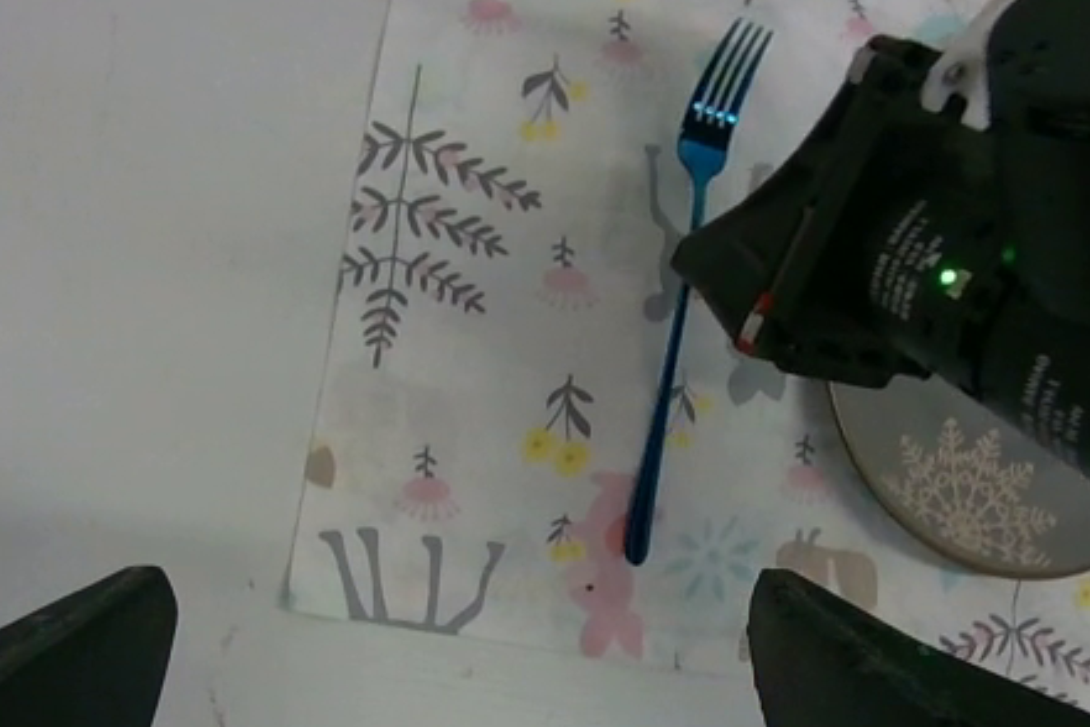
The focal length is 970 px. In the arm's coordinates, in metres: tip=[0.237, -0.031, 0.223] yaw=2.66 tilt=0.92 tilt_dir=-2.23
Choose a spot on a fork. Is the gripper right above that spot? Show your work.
Fork: pixel (720, 95)
Spot straight below the gripper: (349, 532)
Error right in the image ~ 0.152 m
Error up in the image ~ 0.178 m
Image right, in the arm's axes = (cos(yaw), sin(yaw)) = (cos(2.66), sin(2.66)) = (-0.886, 0.463)
Image up, in the arm's axes = (-sin(yaw), cos(yaw)) = (-0.463, -0.886)
Move = error right * image right + error up * image up = 0.152 * (-0.886, 0.463) + 0.178 * (-0.463, -0.886) = (-0.217, -0.087) m
Goal = tip + move = (0.237, -0.031) + (-0.217, -0.087) = (0.020, -0.118) m
Length of the move = sqrt((-0.217)**2 + (-0.087)**2) = 0.234 m
Lined up (within 0.02 m)? 0.234 >= 0.02, so no
